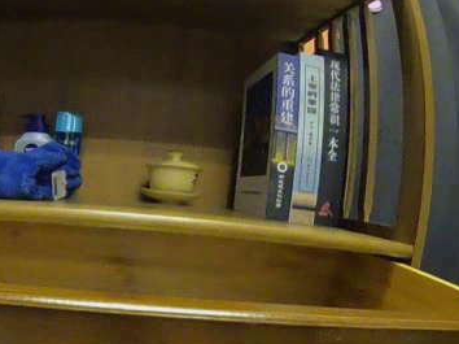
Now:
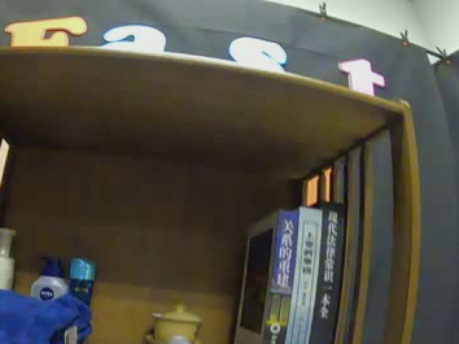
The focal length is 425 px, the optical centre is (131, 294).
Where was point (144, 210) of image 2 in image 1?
[132, 70]
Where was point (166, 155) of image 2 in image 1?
[152, 15]
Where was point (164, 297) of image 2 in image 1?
[158, 151]
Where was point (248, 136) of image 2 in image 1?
out of view
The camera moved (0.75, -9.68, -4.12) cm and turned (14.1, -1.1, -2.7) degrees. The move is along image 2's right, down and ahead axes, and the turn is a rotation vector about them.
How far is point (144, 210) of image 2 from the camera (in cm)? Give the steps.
Same point in image 1: (132, 70)
Lens distortion: too large to triangulate
Depth by eye ≈ 76.4 cm
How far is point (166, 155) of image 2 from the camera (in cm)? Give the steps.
Same point in image 1: (152, 15)
Lens distortion: too large to triangulate
Depth by eye ≈ 72.3 cm
